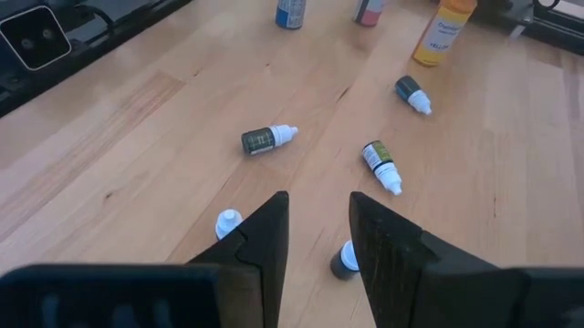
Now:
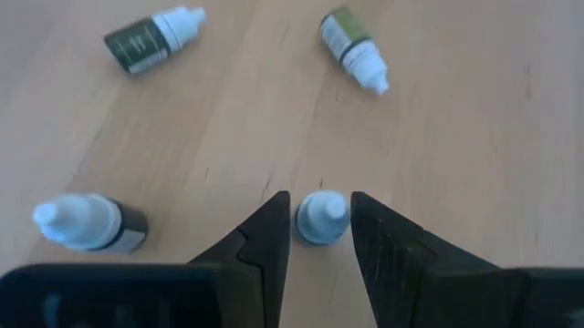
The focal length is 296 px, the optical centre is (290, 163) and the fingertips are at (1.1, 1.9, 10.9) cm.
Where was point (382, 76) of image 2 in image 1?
[398, 185]
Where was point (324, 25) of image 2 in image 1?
[365, 149]
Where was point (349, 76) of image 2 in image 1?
[377, 180]
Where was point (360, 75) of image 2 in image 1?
[385, 181]
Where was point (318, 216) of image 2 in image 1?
[349, 257]
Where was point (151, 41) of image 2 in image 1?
[268, 140]
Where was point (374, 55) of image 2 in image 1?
[394, 171]
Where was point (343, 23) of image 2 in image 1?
[377, 150]
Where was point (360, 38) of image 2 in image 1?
[387, 160]
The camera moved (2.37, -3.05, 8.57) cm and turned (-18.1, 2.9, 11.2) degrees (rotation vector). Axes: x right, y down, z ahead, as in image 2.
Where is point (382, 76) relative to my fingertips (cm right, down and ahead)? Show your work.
Match in image 1: (398, 185)
Lens distortion: small
Without the rotation = (398, 185) rotated by (18.1, -2.9, -11.2) degrees = (378, 70)
Shift in y = 70 - 76 = -6 px, too small to triangulate
Depth by eye ≈ 14.3 cm
Right of the camera = (x - centre x) · depth / focal length = (382 - 290) · 14.3 / 296 = 4.4 cm
Down from the camera = (y - centre y) · depth / focal length = (76 - 163) · 14.3 / 296 = -4.2 cm
From the fingertips = (right, down, depth) - fingertips = (4.4, -4.2, 14.3) - (1.1, 1.9, 10.9) = (3.3, -6.1, 3.4) cm
Between the fingers? no
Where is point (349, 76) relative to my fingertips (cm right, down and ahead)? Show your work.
Match in image 1: (377, 180)
Lens distortion: small
Without the rotation = (377, 180) rotated by (18.1, -2.9, -11.2) degrees = (356, 69)
Shift in x = 356 - 349 = 7 px, too small to triangulate
Depth by eye ≈ 15.5 cm
Right of the camera = (x - centre x) · depth / focal length = (349 - 290) · 15.5 / 296 = 3.1 cm
Down from the camera = (y - centre y) · depth / focal length = (76 - 163) · 15.5 / 296 = -4.6 cm
From the fingertips = (right, down, depth) - fingertips = (3.1, -4.6, 15.5) - (1.1, 1.9, 10.9) = (2.0, -6.5, 4.6) cm
Between the fingers? no
